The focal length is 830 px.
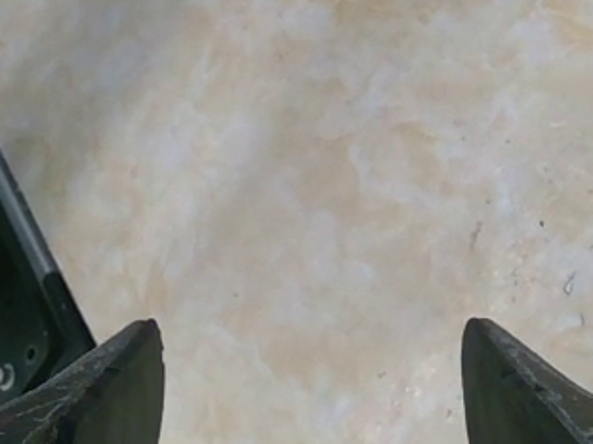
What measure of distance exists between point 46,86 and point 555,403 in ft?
1.457

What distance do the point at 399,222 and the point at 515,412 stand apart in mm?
201

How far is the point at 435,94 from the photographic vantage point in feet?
1.015

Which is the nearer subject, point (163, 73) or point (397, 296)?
point (397, 296)

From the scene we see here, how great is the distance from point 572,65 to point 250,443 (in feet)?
0.613

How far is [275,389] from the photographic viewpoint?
326 millimetres

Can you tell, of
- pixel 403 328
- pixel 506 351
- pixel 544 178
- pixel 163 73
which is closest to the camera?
pixel 506 351

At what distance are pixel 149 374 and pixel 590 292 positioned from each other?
0.543ft

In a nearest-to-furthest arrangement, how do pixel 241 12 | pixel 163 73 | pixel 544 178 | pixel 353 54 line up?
pixel 544 178, pixel 353 54, pixel 241 12, pixel 163 73

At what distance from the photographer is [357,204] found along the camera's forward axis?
32.1 centimetres

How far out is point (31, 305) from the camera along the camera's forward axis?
0.429m

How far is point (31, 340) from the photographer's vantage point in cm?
42.2

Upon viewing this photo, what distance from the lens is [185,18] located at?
1.382 ft

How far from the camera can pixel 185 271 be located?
1.232 feet

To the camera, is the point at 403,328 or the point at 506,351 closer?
the point at 506,351

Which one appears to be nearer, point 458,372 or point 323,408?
point 458,372

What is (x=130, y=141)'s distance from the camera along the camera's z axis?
427 millimetres

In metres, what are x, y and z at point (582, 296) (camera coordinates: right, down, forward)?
(0.090, 0.023, 0.254)

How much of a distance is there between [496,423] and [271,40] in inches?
11.13

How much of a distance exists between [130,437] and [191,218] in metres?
0.263

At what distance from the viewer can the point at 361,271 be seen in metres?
0.312

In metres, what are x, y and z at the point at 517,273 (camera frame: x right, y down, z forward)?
(0.073, 0.017, 0.270)

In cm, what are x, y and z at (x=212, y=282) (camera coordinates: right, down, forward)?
(-3.6, 2.7, 36.3)
